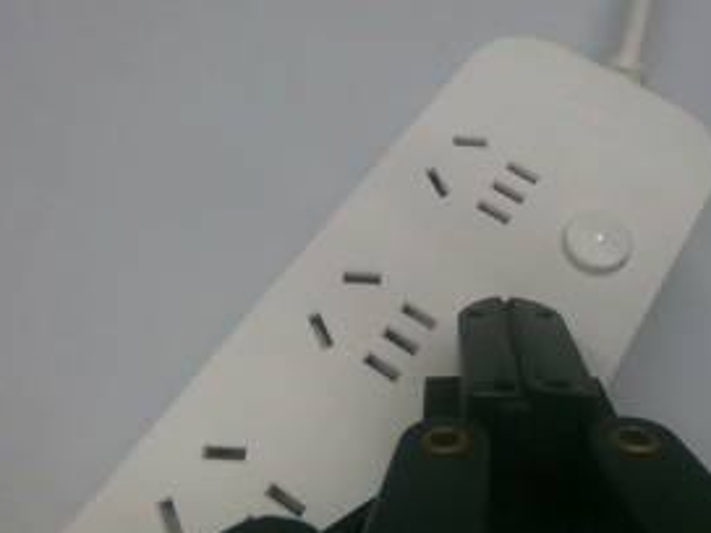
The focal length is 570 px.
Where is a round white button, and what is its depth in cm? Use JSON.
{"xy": [597, 244], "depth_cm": 11.9}
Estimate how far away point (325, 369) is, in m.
0.107
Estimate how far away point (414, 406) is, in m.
0.105
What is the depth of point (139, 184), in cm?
15.7
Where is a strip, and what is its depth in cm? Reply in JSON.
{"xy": [320, 354], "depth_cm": 10.9}
